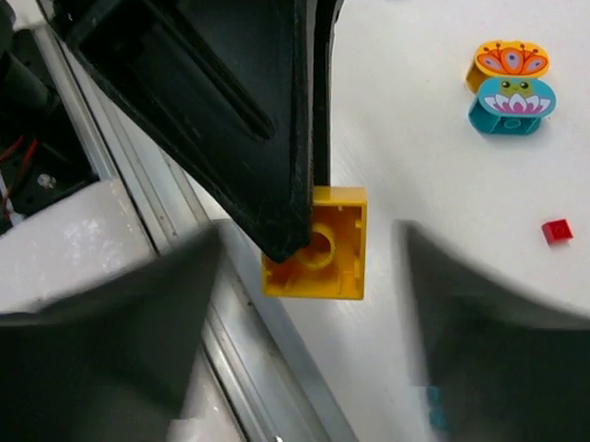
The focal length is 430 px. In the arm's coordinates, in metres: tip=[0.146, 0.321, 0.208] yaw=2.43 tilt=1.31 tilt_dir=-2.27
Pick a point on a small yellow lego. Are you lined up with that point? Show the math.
Small yellow lego: at (327, 269)
Where the gripper would land if lowered vertically: (311, 230)
Error right in the picture ≈ 0.006 m
Error up in the picture ≈ -0.016 m
Picture right, in the arm's axes = (cos(yaw), sin(yaw)) = (cos(2.43), sin(2.43)) = (-0.757, 0.653)
Picture up, in the arm's axes = (-sin(yaw), cos(yaw)) = (-0.653, -0.757)
Move = error right × picture right + error up × picture up = 0.006 × (-0.757, 0.653) + (-0.016) × (-0.653, -0.757) = (0.006, 0.016) m
New position = tip + move = (0.146, 0.321) + (0.006, 0.016) = (0.152, 0.337) m
Distance to move = √(0.006² + 0.016²) = 0.017 m
Lined up (within 0.02 m)? 0.017 < 0.02, so yes
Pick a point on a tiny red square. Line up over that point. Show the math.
Tiny red square: at (556, 230)
Where the gripper would land if lowered vertically: (311, 230)
Error right in the picture ≈ 0.169 m
Error up in the picture ≈ 0.056 m
Picture right, in the arm's axes = (cos(yaw), sin(yaw)) = (cos(2.43), sin(2.43)) = (-0.757, 0.653)
Picture up, in the arm's axes = (-sin(yaw), cos(yaw)) = (-0.653, -0.757)
Move = error right × picture right + error up × picture up = 0.169 × (-0.757, 0.653) + 0.056 × (-0.653, -0.757) = (-0.165, 0.068) m
New position = tip + move = (0.146, 0.321) + (-0.165, 0.068) = (-0.019, 0.389) m
Distance to move = √((-0.165)² + 0.068²) = 0.178 m
Lined up before moving (within 0.02 m)? 0.178 ≥ 0.02, so no
